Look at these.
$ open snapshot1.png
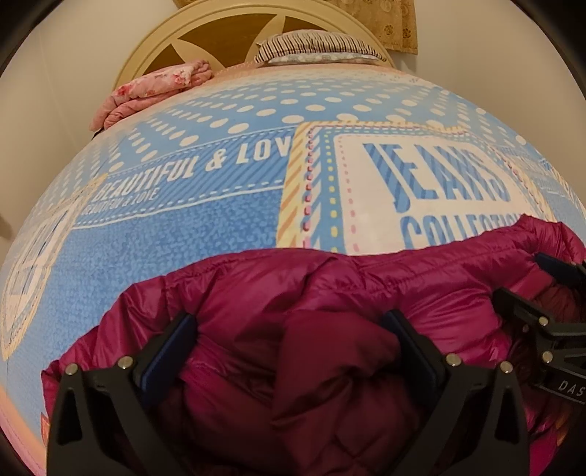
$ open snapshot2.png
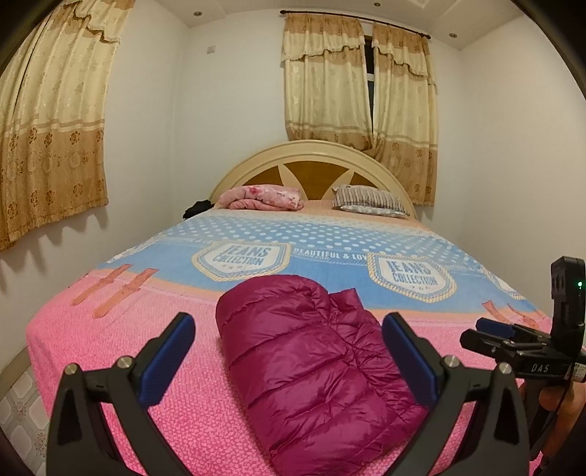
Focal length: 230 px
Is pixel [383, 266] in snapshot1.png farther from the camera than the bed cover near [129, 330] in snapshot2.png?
No
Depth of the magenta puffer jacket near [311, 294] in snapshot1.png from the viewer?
9.3cm
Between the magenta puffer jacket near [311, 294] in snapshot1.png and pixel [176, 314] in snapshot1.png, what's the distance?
7.0cm
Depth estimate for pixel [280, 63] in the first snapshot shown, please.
72.8cm
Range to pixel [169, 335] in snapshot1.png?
8.1cm
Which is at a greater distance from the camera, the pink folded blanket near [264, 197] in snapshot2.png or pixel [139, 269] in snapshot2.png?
The pink folded blanket near [264, 197] in snapshot2.png
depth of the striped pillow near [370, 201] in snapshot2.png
159.7cm
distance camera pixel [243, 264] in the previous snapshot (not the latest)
10.8cm
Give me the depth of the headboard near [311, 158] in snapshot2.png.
179.8cm
